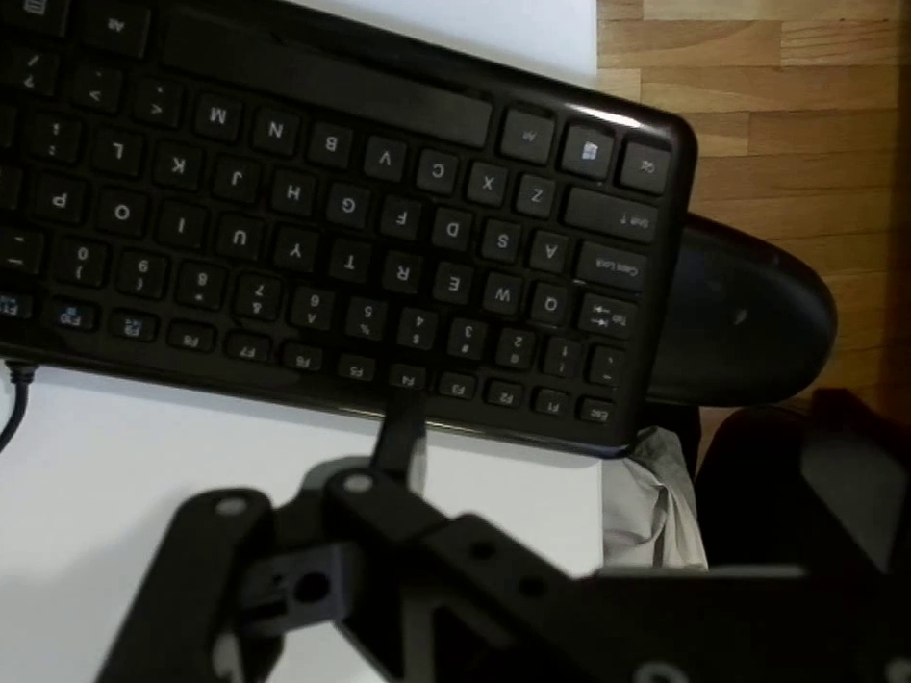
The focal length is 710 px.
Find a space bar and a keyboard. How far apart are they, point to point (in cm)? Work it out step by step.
Space bar: pixel (215, 51), depth: about 23.4 cm
Keyboard: pixel (215, 193), depth: about 23.9 cm
Gap in the image plane: about 4.6 cm
Depth gap = 23.9 - 23.4 = 0.5 cm
Total distance = sqrt(gap in the image plane^2 + depth gap^2) = sqrt(4.6^2 + 0.5^2) = 4.6 cm
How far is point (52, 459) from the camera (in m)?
0.259
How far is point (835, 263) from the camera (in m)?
1.119
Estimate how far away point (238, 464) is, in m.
0.273
